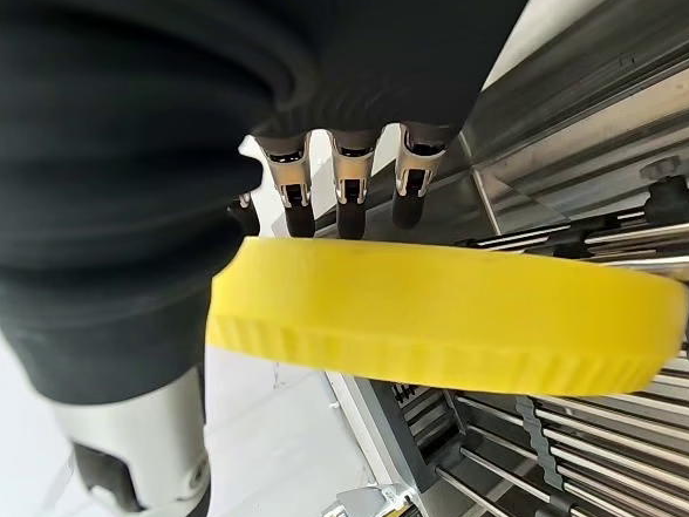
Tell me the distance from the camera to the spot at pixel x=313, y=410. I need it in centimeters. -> The spot at pixel x=313, y=410 sits about 45 cm away.
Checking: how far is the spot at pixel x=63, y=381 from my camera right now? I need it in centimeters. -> I'd estimate 6 cm.
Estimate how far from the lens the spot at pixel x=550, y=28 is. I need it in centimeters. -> It's roughly 16 cm from the lens.
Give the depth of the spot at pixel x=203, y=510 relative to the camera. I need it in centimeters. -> Approximately 9 cm.
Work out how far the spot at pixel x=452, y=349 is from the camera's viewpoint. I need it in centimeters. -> About 11 cm.
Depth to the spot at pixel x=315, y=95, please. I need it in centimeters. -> About 8 cm.
